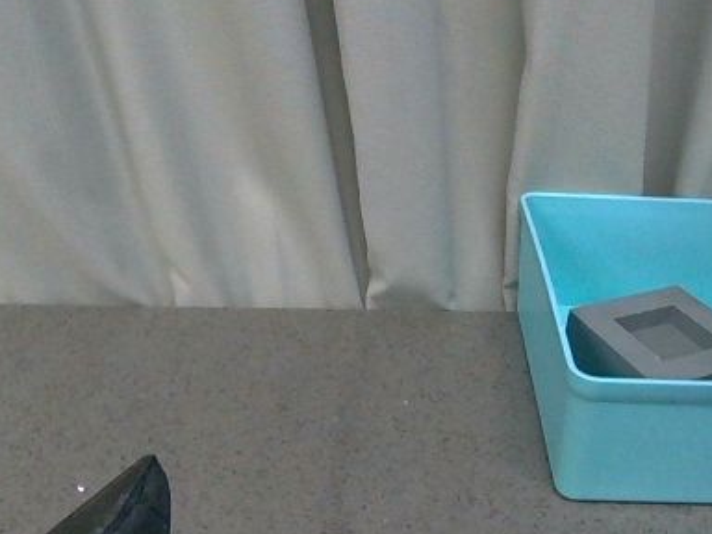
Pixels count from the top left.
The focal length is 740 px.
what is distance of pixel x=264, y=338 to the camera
The camera is 595 millimeters from pixel x=264, y=338.
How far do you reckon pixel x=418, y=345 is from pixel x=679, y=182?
246 millimeters
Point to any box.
x=698, y=440
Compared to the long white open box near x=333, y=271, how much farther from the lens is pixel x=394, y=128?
This image doesn't seem to have a long white open box in it.
